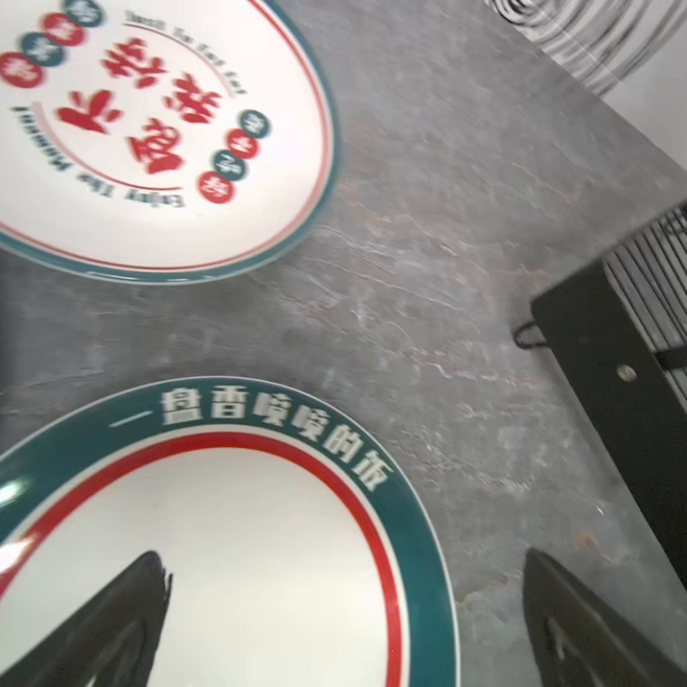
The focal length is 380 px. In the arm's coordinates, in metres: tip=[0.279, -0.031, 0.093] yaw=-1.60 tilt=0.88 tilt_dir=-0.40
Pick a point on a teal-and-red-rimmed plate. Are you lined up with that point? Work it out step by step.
Teal-and-red-rimmed plate: pixel (210, 494)
Spot straight below the gripper: (268, 532)
Gap right in the picture ≈ -0.025 m
Gap up in the picture ≈ 0.014 m
Picture right, in the arm's axes = (cos(yaw), sin(yaw)) = (cos(-1.60), sin(-1.60)) = (-0.029, -1.000)
Picture up, in the arm's axes = (-sin(yaw), cos(yaw)) = (1.000, -0.029)
Move = gap right × picture right + gap up × picture up = -0.025 × (-0.029, -1.000) + 0.014 × (1.000, -0.029) = (0.015, 0.025) m
Goal = tip + move = (0.279, -0.031) + (0.015, 0.025) = (0.294, -0.006) m
Distance to move = √(0.015² + 0.025²) = 0.029 m
Lined up (within 0.02 m)? 0.029 ≥ 0.02, so no
